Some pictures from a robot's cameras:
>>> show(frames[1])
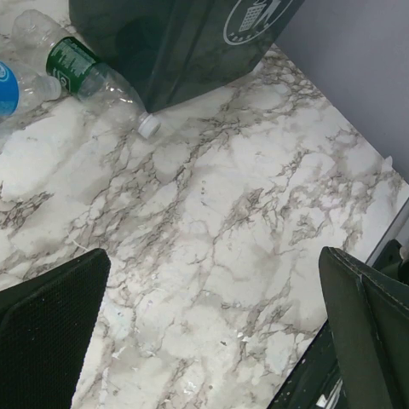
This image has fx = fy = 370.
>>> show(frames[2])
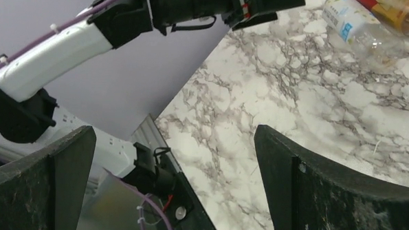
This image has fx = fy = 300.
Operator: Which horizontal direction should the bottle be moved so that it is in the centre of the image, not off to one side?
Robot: left
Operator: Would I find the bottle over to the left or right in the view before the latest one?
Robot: left
